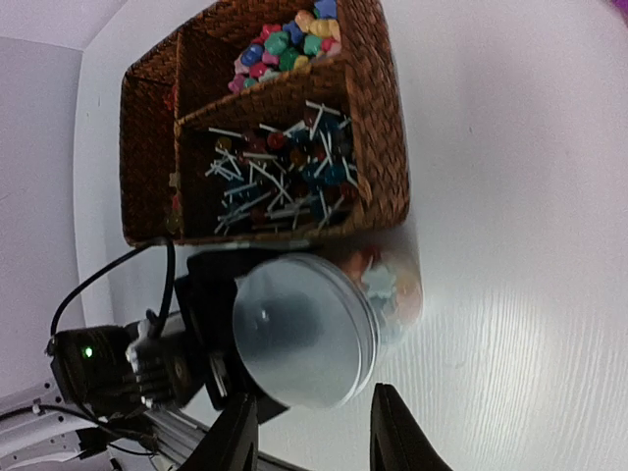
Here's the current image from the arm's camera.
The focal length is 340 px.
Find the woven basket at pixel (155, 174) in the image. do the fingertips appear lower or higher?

In the image, the fingertips appear lower than the woven basket at pixel (155, 174).

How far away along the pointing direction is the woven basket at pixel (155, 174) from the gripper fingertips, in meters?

0.276 meters along the approach axis.

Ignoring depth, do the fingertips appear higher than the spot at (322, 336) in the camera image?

No.

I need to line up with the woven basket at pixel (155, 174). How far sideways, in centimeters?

Should be 16.2 centimeters to the left.

